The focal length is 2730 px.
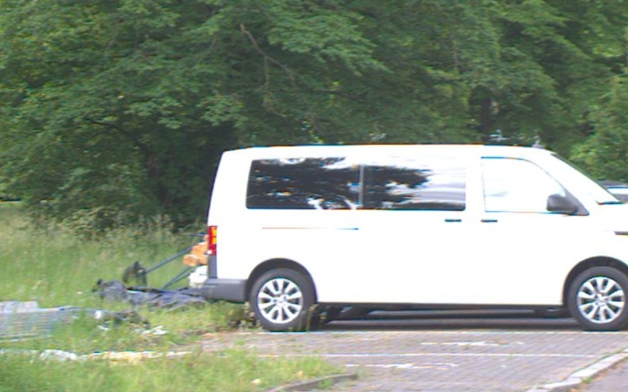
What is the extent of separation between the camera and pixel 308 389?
19.5m

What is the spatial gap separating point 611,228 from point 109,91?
61.1 feet

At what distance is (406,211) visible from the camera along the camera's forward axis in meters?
28.8

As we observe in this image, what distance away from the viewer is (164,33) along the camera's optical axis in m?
49.8

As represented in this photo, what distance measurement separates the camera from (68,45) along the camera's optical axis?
4824cm

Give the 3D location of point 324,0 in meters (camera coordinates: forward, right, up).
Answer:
(45.91, 0.18, 3.26)

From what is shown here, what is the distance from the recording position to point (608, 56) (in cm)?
7970

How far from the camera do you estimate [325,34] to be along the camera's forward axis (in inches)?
1693

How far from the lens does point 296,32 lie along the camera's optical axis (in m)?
43.2

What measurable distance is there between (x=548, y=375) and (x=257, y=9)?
2193 cm

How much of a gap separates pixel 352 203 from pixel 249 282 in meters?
1.55

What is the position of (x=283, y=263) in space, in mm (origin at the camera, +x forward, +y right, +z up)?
(29239, -326, -717)

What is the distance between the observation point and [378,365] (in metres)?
23.1

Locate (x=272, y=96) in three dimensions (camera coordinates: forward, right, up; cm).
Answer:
(4694, -71, 170)

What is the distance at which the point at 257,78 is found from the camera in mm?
45256
